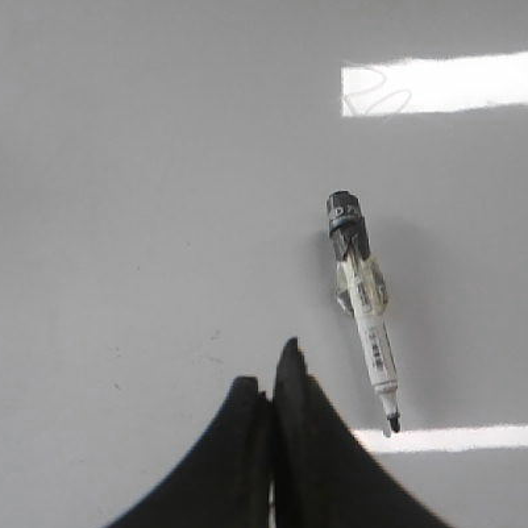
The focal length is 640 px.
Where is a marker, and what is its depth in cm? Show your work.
Pixel: (360, 281)
Edge pixels: (336, 193), (395, 430)
Size in pixels = √((395 − 336)² + (430 − 193)²) = 244 px
Physical size ≈ 13.6 cm
Depth = focal length × physical size / size in pixels = 640 × 13.6 / 244 = 35.7 cm
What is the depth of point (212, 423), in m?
0.105
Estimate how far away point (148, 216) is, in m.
0.413
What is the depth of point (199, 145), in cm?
42.5
